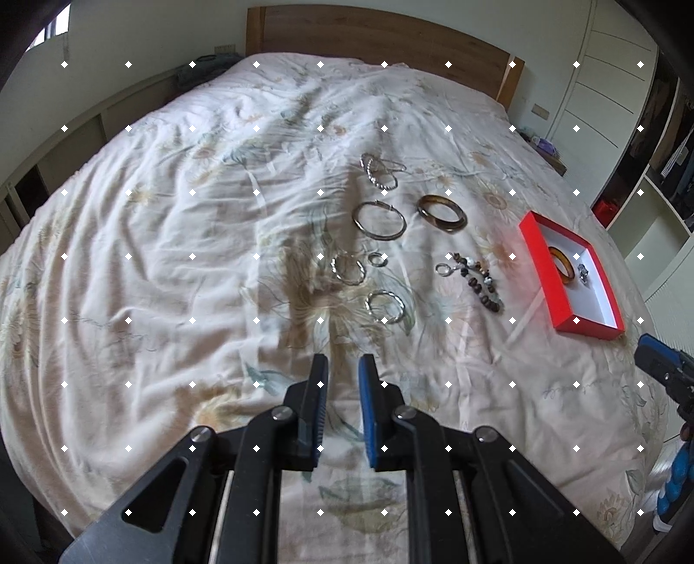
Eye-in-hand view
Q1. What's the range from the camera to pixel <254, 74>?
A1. Roughly 89.9 cm.

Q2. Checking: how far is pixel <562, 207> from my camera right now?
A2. I'd estimate 49.3 cm.

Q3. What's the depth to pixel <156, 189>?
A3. I'd estimate 31.0 cm.

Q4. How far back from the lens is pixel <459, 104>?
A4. Around 99.9 cm.

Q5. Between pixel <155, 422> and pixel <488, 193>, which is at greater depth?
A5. Pixel <488, 193> is further.

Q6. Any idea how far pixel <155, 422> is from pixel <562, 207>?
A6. About 86.2 cm.

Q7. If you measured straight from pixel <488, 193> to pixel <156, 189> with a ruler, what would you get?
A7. Approximately 57.9 cm.

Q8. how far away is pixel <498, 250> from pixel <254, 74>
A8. 130.0 cm

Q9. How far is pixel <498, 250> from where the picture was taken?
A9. Looks like 33.7 cm.

